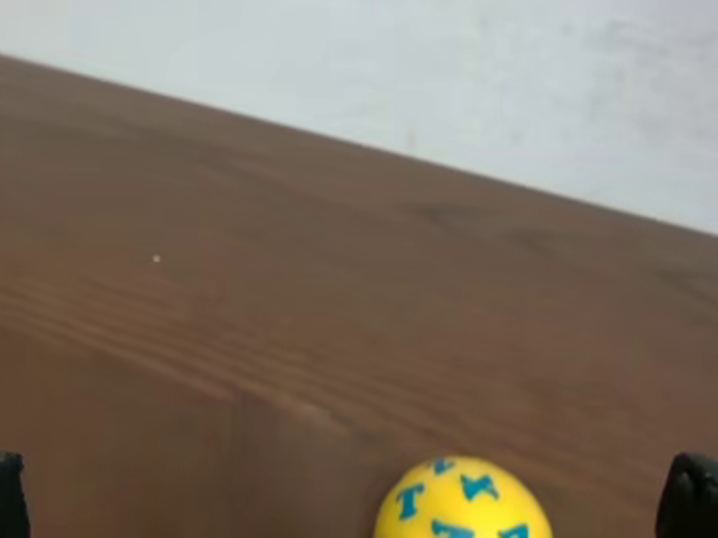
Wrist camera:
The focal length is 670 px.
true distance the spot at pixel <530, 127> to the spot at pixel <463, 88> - 68 millimeters.
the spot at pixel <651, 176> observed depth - 581 millimeters.
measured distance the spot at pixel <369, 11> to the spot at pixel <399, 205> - 168 millimeters.
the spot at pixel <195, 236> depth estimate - 440 millimeters.
